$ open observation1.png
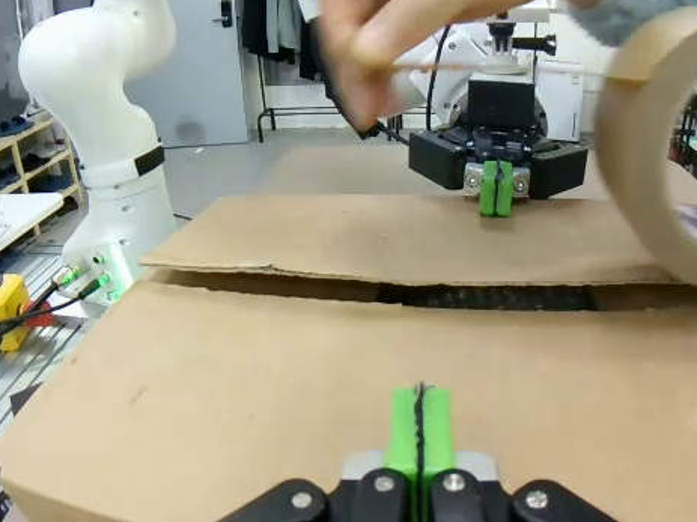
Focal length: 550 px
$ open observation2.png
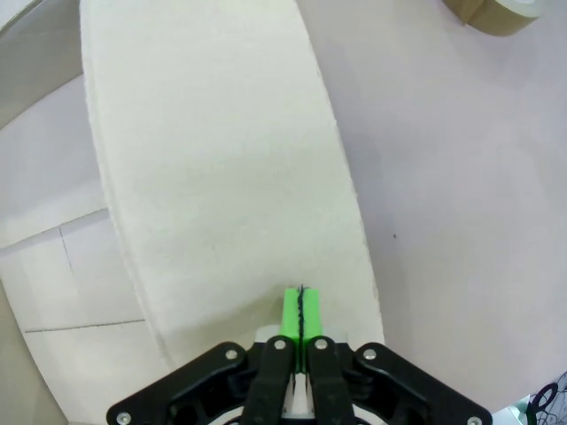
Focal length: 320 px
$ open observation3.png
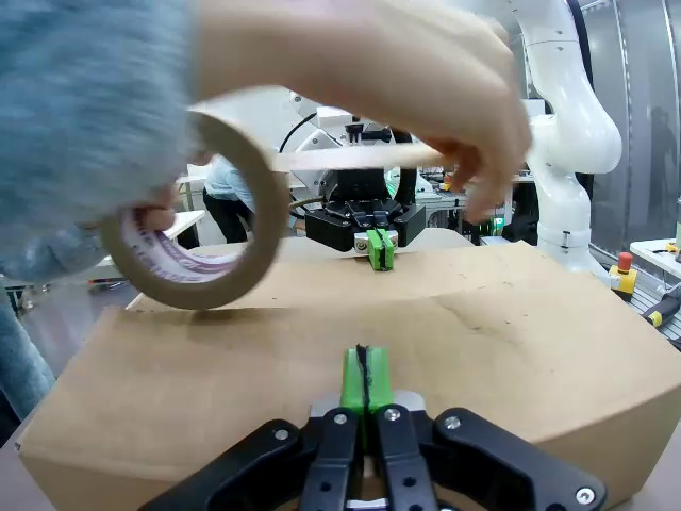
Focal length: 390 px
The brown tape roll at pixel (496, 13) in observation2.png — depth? 16.9cm.
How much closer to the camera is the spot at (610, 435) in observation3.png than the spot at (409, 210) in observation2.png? 9.9cm.
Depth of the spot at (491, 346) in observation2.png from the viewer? 23.7cm.
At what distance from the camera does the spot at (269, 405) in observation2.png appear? 7.2cm.
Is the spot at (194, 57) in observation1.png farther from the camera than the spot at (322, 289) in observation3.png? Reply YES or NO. YES.
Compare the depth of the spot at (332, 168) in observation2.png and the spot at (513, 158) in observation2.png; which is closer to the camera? The spot at (332, 168) in observation2.png.
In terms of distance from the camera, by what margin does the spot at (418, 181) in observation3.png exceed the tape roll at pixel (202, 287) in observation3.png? 222.6cm.
